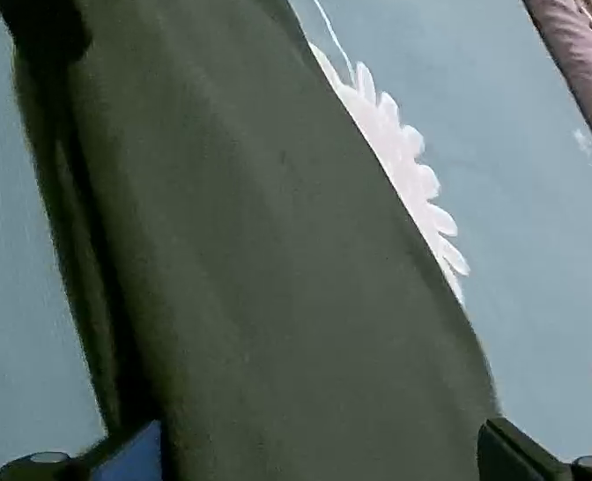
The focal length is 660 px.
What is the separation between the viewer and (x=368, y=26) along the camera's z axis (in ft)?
1.29

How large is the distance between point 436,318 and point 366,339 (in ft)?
0.17

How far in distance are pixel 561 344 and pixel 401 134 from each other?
18.3 cm

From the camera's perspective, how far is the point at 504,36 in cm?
73.1

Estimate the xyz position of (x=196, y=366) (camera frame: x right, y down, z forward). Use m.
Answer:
(-0.026, 0.032, 0.164)

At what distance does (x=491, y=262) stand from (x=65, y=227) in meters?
0.27

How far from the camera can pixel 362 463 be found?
196mm

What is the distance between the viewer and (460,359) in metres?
0.26

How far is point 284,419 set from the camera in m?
0.18

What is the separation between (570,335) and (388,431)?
0.28 metres

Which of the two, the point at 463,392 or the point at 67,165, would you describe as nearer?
the point at 67,165

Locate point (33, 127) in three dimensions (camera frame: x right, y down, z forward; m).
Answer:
(-0.077, -0.034, 0.179)

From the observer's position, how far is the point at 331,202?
0.25 metres

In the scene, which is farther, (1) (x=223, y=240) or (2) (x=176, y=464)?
(1) (x=223, y=240)

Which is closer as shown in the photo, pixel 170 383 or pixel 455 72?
pixel 170 383

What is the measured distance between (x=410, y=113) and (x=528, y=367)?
164 millimetres

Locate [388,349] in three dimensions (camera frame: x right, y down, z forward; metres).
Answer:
(0.033, 0.039, 0.233)

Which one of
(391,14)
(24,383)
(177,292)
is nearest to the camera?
(24,383)

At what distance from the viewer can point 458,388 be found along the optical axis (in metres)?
0.25

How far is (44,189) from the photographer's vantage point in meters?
0.17

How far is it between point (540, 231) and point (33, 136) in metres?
0.41

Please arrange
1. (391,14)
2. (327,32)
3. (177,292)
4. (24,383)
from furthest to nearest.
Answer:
(391,14), (327,32), (177,292), (24,383)

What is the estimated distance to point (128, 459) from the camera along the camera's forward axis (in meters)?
0.11
